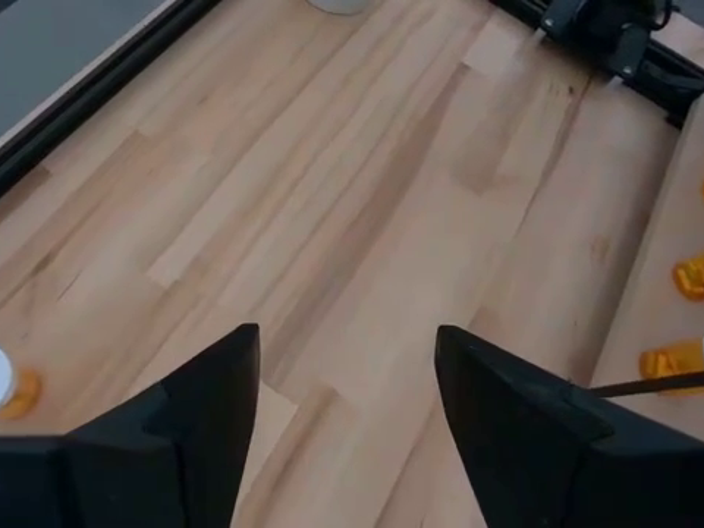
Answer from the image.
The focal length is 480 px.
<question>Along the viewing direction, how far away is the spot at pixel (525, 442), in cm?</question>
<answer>7.4 cm</answer>
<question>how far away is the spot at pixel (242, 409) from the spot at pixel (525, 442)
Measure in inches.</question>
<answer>1.9 in</answer>
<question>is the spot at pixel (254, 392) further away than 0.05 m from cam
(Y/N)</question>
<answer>Y</answer>
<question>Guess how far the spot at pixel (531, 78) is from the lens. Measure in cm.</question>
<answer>57.6 cm</answer>
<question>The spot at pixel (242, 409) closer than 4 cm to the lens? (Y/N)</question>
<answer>N</answer>
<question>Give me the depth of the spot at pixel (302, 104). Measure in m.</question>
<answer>0.476 m</answer>
